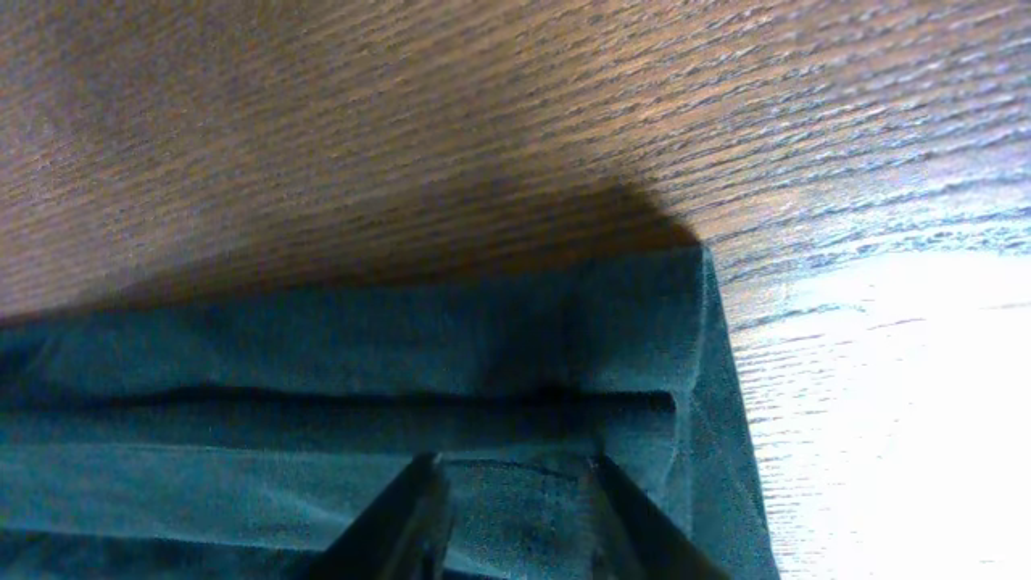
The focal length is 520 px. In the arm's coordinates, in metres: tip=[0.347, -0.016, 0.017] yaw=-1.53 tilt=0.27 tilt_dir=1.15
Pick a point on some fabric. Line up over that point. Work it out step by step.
Fabric: at (322, 355)
Spot straight below the gripper: (522, 446)
Gap right in the picture ≈ -0.048 m
Gap up in the picture ≈ 0.012 m
Picture right, in the arm's axes = (cos(yaw), sin(yaw)) = (cos(-1.53), sin(-1.53)) = (0.041, -0.999)
Picture up, in the arm's axes = (-sin(yaw), cos(yaw)) = (0.999, 0.041)
Move = gap right · picture right + gap up · picture up = -0.048 · (0.041, -0.999) + 0.012 · (0.999, 0.041) = (0.010, 0.048) m
Goal = tip + move = (0.347, -0.016) + (0.010, 0.048) = (0.357, 0.032) m
Distance to move = √(0.010² + 0.048²) = 0.049 m
Lined up already (within 0.02 m)? 0.049 ≥ 0.02, so no
